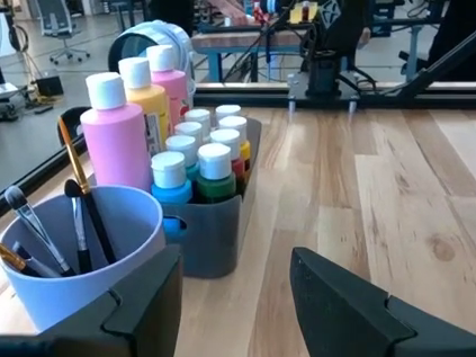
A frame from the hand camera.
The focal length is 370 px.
In the end effector's own frame, reaching the cup @ (53, 297) takes a move of 7cm to the left, 3cm down and 3cm forward.
To point right at the brush @ (16, 198), I need to shift 10cm to the left and 0cm up.
The approach depth from the fingertips to the brush @ (16, 198) is about 6cm.
